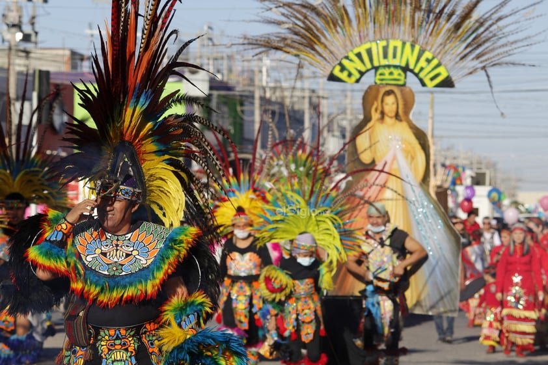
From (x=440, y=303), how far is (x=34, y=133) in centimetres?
597

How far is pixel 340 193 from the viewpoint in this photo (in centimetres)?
1260

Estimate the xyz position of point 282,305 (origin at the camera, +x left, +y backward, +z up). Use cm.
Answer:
(-9, -1104, -133)

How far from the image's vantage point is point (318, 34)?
13.2 meters

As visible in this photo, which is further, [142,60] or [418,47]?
[418,47]

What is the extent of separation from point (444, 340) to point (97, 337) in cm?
991

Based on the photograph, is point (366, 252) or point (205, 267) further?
point (366, 252)

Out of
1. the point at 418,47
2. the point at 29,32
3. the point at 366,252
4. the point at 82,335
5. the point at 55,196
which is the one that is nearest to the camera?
the point at 82,335

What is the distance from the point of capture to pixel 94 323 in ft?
17.1

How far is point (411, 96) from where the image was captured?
1337 centimetres

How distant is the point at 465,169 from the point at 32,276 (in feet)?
184

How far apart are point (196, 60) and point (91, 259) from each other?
114 feet

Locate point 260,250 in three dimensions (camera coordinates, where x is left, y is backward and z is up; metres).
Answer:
(0.17, -12.13, -0.81)

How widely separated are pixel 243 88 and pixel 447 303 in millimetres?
26426

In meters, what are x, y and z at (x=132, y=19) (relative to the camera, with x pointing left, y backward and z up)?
(0.76, -5.47, 0.87)

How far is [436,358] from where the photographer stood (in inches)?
487

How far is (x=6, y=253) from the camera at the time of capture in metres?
9.48

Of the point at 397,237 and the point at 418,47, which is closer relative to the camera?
the point at 397,237

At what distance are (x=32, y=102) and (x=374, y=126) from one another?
30.9 ft

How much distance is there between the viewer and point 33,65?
1806 inches

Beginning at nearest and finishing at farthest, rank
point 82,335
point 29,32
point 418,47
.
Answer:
1. point 82,335
2. point 418,47
3. point 29,32

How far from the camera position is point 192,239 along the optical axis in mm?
5430

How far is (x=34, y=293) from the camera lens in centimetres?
542
